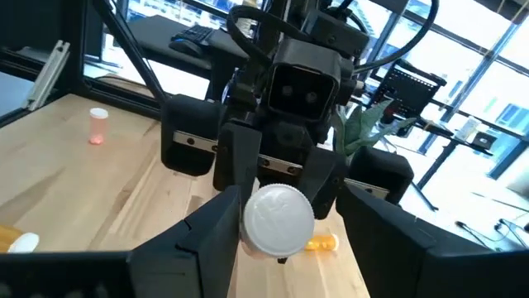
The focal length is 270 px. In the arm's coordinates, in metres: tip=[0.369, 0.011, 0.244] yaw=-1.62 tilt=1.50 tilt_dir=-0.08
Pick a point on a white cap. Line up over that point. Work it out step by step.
White cap: pixel (278, 218)
Where the gripper would land: below the picture
Error right in the picture ≈ -0.006 m
Error up in the picture ≈ -0.014 m, ignoring height (the point only appears above the landing spot because of the viewpoint)
Picture right, in the arm's axes = (cos(yaw), sin(yaw)) = (cos(-1.62), sin(-1.62)) = (-0.049, -0.999)
Picture up, in the arm's axes = (-sin(yaw), cos(yaw)) = (0.999, -0.049)
Move = error right * picture right + error up * picture up = -0.006 * (-0.049, -0.999) + (-0.014) * (0.999, -0.049) = (-0.014, 0.007) m
Goal = tip + move = (0.369, 0.011) + (-0.014, 0.007) = (0.355, 0.018) m
Distance to move = sqrt((-0.014)^2 + 0.007^2) = 0.016 m
Lined up already (within 0.02 m)? 0.016 < 0.02, so yes
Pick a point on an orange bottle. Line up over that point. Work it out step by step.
Orange bottle: pixel (324, 242)
Where the gripper would land: below the picture
Error right in the picture ≈ 0.179 m
Error up in the picture ≈ 0.259 m
Picture right, in the arm's axes = (cos(yaw), sin(yaw)) = (cos(-1.62), sin(-1.62)) = (-0.049, -0.999)
Picture up, in the arm's axes = (-sin(yaw), cos(yaw)) = (0.999, -0.049)
Move = error right * picture right + error up * picture up = 0.179 * (-0.049, -0.999) + 0.259 * (0.999, -0.049) = (0.250, -0.192) m
Goal = tip + move = (0.369, 0.011) + (0.250, -0.192) = (0.619, -0.181) m
Distance to move = sqrt(0.250^2 + (-0.192)^2) = 0.315 m
Lined up already (within 0.02 m)? 0.315 >= 0.02, so no
